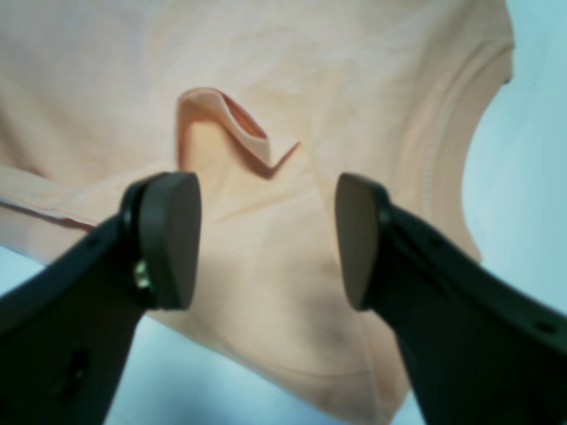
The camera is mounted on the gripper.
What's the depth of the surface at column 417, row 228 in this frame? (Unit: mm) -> Approx. 83 mm.
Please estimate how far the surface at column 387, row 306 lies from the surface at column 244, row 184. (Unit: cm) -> Approx. 16.0 cm.
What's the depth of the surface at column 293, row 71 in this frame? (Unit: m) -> Approx. 0.261 m.
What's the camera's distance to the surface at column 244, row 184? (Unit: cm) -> Approx. 23.2 cm.
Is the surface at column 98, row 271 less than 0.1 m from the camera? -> Yes.
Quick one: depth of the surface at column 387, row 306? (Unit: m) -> Approx. 0.089 m.
